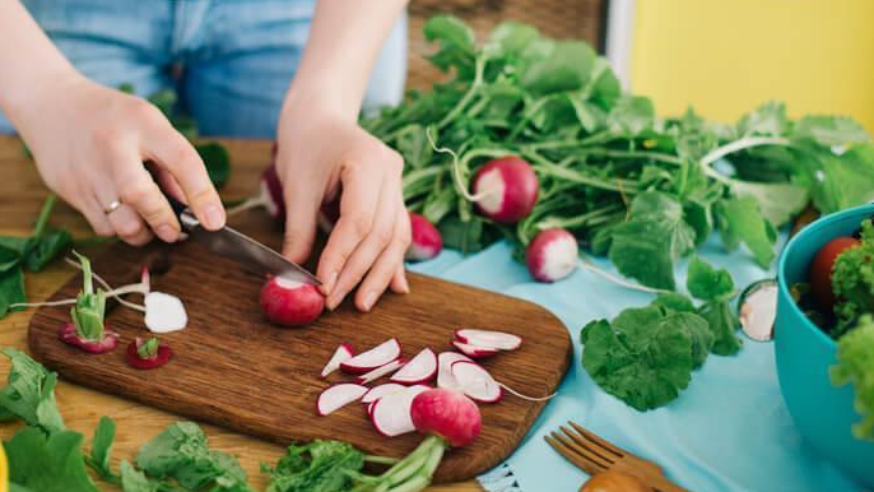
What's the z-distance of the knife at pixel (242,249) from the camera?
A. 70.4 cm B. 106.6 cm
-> B
